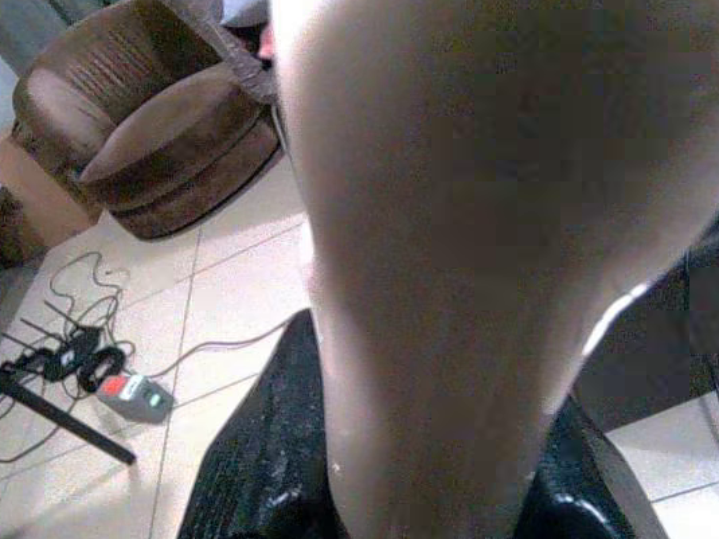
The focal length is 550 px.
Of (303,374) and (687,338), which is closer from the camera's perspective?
(303,374)

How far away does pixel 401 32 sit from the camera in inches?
2.07

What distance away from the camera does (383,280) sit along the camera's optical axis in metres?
0.056

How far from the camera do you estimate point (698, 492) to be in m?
0.732

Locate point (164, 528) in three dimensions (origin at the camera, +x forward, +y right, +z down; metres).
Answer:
(1.055, -0.390, 0.519)

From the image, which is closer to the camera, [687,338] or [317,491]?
[317,491]

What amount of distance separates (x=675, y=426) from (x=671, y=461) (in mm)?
55

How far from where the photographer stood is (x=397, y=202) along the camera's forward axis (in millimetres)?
55

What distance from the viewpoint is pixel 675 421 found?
0.803 meters

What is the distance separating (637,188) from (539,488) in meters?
0.033

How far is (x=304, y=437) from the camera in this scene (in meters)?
0.060

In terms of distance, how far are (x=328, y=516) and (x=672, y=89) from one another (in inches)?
2.20

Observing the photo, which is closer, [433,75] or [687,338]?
[433,75]

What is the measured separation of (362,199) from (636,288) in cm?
3.5

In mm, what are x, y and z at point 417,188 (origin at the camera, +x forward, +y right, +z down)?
(55, 6, -8)

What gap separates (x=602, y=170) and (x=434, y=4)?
0.023 metres

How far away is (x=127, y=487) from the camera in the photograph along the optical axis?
118.1 centimetres

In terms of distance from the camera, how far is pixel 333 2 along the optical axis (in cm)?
5.3

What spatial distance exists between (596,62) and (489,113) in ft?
0.037

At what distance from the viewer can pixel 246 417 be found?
6.8 centimetres

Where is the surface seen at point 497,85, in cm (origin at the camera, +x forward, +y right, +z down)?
(5.3, 1.3, -1.8)
